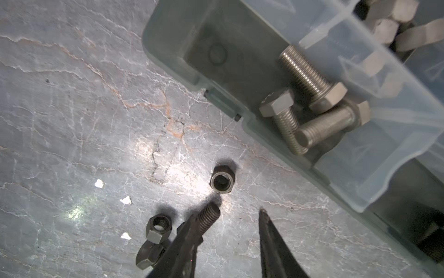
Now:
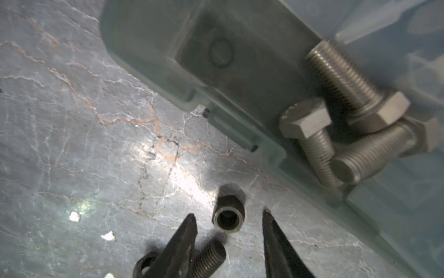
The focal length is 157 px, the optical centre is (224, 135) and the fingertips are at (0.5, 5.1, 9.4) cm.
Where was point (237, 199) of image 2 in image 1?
[229, 169]
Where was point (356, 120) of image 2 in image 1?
[313, 103]
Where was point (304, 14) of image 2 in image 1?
[278, 27]
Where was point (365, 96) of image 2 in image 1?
[319, 86]
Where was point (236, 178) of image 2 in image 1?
[229, 151]
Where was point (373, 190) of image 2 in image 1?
[330, 157]
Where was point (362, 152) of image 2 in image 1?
[315, 124]
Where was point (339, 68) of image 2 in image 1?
[300, 65]
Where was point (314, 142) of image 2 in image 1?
[284, 119]
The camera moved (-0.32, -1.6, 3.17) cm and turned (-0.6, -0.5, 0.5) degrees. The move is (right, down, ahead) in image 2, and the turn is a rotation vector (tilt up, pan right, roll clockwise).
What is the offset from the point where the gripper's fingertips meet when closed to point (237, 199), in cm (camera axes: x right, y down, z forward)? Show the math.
In image 1: (229, 169)
Lens distortion: small
With the camera's turn undone = (229, 169) rotated by (0.6, 0.5, -0.5) degrees = (231, 167)
Disparity in y = 167 - 199 = -32 px
Pixels from centre = 167 - 135 = 32 px
Depth = (focal length * move down - pixels from centre * move ahead) / disparity = (157 * (-1.6) - 32 * 3.17) / (-32) = (-251.2 - 101.44) / (-32) = -352.64 / (-32) = 11.0 cm
Right of the camera ≈ 0.9 cm
Down from the camera ≈ 4.2 cm
From the fingertips = (right, down, depth) - fingertips = (0.9, 4.2, 11.0) - (0.5, 5.1, 9.4) = (0.4, -0.9, 1.6) cm
If I closed now, would that point be between the fingertips? no
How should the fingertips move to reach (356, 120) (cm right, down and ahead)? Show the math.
In image 1: (313, 103)
Lens distortion: small
With the camera's turn undone = (313, 103) rotated by (0.6, 0.5, -0.5) degrees = (315, 100)
Disparity in x = 315 - 356 = -41 px
Pixels from centre = 315 - 224 = 91 px
Depth = (focal length * move right - pixels from centre * move ahead) / disparity = (157 * (-0.32) - 91 * 3.17) / (-41) = (-50.24 - 288.47) / (-41) = -338.71 / (-41) = 8.3 cm
Right of the camera = (x - centre x) * depth / focal length = (356 - 224) * 8.3 / 157 = 7.0 cm
Down from the camera = (y - centre y) * depth / focal length = (120 - 135) * 8.3 / 157 = -0.8 cm
From the fingertips = (right, down, depth) - fingertips = (7.0, -0.8, 8.3) - (0.5, 5.1, 9.4) = (6.5, -5.9, -1.1) cm
If I closed now, would that point be between the fingertips? no
